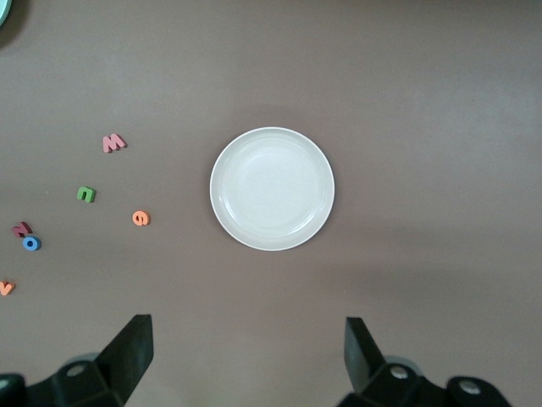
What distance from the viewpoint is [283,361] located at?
0.602 metres

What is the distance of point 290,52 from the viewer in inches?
19.99

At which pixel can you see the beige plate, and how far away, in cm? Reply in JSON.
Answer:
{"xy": [273, 188], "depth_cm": 54.2}

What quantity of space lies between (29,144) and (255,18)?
16.72 inches

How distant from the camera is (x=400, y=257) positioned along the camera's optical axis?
561 mm

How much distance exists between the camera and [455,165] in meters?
0.533

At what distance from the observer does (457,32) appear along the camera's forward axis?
498 mm

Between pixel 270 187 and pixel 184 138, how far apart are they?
6.38 inches

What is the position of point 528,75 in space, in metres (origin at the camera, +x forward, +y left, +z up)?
(0.506, -0.397, 0.202)

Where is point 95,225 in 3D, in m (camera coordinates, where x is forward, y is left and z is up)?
(0.564, 0.308, -0.037)

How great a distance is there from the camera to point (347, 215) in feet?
1.808

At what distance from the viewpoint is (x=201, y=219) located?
0.558 meters

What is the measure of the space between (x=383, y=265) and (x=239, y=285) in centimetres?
25.2

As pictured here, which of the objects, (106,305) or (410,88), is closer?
(410,88)

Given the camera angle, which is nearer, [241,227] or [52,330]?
[241,227]

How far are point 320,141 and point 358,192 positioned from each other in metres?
0.105

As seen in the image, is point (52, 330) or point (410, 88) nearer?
point (410, 88)

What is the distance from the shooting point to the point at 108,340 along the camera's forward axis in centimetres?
60.3
